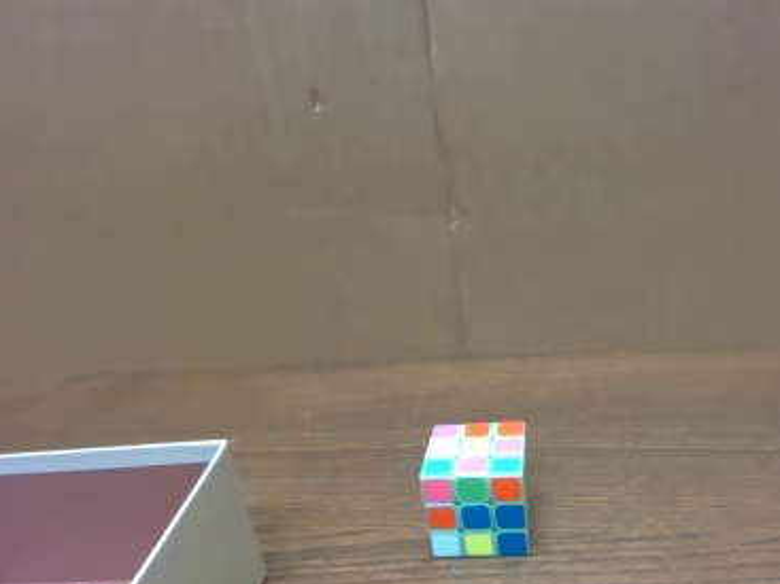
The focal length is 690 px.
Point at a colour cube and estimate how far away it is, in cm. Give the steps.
Position in the image: (472, 476)
Edge pixels: (473, 424), (476, 556)
Size in the image = sqrt((476 - 473)^2 + (556 - 424)^2) = 132 px
Physical size: about 7.5 cm
Depth = focal length * physical size / size in the image = 690 * 7.5 / 132 = 39.2 cm
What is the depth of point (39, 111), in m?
0.598
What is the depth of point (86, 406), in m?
0.650
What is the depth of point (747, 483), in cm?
41.9
